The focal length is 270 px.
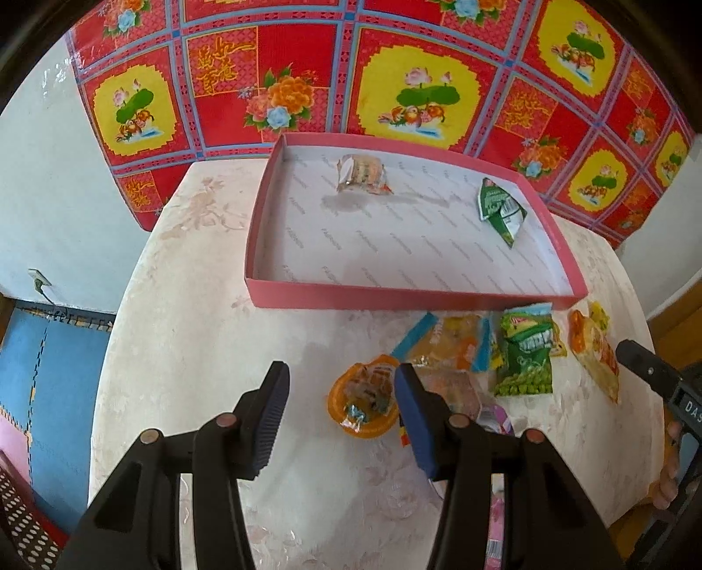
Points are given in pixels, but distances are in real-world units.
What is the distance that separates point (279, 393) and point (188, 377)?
0.072 meters

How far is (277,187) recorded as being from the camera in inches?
8.38

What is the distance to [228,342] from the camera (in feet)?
0.488

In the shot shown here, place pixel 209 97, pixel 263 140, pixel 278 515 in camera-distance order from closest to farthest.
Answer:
pixel 278 515 < pixel 209 97 < pixel 263 140

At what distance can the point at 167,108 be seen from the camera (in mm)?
174

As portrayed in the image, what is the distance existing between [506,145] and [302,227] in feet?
0.790

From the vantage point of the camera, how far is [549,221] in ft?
0.699

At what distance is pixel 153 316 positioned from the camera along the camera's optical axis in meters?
0.148

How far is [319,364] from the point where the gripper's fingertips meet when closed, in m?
0.022

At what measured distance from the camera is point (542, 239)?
0.732ft

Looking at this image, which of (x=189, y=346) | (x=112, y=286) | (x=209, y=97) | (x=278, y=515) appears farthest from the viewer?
(x=112, y=286)

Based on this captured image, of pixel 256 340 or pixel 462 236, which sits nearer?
pixel 256 340

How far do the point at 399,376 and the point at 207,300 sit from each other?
127 millimetres

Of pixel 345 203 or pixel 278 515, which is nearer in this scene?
pixel 278 515

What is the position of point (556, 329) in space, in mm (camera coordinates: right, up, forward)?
(172, -24, 162)

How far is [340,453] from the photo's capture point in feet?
0.413

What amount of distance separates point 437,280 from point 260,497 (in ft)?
0.593

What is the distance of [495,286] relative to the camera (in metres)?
0.192

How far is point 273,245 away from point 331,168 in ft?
0.358

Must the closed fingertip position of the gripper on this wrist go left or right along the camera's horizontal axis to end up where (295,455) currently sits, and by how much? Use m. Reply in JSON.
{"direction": "left", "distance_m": 0.023}

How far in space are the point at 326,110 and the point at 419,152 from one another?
103 mm

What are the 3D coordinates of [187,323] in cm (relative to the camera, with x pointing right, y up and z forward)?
(-9.7, -1.6, 15.0)

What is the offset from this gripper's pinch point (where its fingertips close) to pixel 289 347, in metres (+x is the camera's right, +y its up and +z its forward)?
(-0.029, 0.006, 0.022)

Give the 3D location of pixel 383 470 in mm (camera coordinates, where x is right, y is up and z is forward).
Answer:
(24, -93, 123)

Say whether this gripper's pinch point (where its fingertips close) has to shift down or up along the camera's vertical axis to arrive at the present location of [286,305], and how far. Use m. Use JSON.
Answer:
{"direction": "up", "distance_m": 0.031}

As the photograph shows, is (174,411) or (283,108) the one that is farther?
(283,108)

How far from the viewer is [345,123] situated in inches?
8.57
